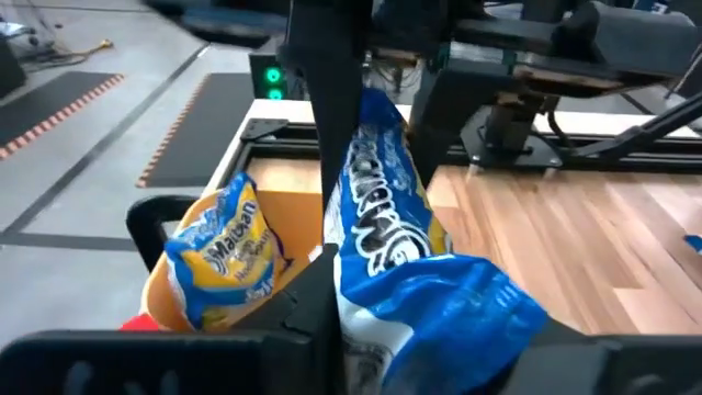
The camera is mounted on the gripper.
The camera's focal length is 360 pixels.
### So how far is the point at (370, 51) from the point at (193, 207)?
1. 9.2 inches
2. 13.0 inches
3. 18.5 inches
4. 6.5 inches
1

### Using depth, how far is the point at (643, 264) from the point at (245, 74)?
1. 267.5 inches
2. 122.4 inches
2

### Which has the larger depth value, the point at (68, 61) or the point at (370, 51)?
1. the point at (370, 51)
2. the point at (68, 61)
2

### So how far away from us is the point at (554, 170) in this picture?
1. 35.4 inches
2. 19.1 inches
2

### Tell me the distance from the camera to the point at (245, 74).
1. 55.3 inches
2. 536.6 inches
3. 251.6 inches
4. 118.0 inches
4

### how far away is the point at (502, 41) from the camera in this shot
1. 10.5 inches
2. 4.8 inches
2

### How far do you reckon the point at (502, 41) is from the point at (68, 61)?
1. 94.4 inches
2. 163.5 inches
2

